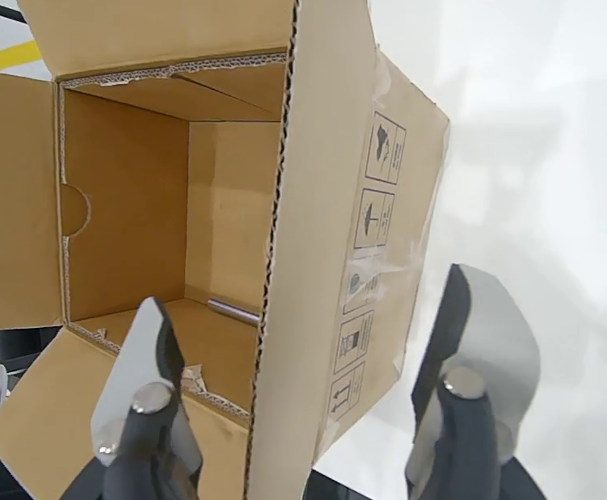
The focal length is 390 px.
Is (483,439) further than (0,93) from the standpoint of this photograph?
No

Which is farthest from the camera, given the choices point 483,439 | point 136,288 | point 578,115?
point 136,288

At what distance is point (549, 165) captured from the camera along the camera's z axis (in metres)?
0.286

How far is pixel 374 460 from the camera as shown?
0.387m

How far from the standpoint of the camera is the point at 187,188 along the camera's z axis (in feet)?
1.469

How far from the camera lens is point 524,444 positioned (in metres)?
0.307

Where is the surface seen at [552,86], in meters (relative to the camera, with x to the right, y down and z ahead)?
(0.180, -0.119, 0.281)

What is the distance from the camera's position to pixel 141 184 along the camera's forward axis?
0.404m

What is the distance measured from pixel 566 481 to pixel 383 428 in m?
0.162

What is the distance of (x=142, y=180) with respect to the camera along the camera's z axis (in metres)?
0.405

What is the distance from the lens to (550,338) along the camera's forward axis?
0.966 ft

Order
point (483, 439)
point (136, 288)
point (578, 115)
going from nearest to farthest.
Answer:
point (483, 439)
point (578, 115)
point (136, 288)

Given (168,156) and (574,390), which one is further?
(168,156)

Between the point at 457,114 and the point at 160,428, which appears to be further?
the point at 457,114

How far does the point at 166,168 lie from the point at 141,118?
0.184 ft

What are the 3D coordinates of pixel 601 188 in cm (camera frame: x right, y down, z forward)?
(21.1, -4.3, 27.0)

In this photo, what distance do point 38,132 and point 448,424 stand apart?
0.394 metres

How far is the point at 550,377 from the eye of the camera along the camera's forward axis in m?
0.295

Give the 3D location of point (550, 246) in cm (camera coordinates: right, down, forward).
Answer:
(18.5, 0.0, 29.0)

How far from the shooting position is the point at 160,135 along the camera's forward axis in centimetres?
41.2

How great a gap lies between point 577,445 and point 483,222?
19.0 centimetres

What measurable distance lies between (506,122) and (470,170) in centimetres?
4.4

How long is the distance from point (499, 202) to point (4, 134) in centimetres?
41.1
